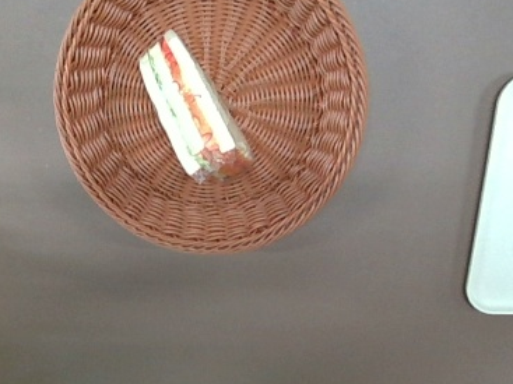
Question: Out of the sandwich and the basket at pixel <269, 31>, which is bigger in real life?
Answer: the basket

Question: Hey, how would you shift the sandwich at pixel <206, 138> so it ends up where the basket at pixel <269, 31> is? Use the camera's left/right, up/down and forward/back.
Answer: 6.0 cm right, then 11.7 cm up, then 7.0 cm forward

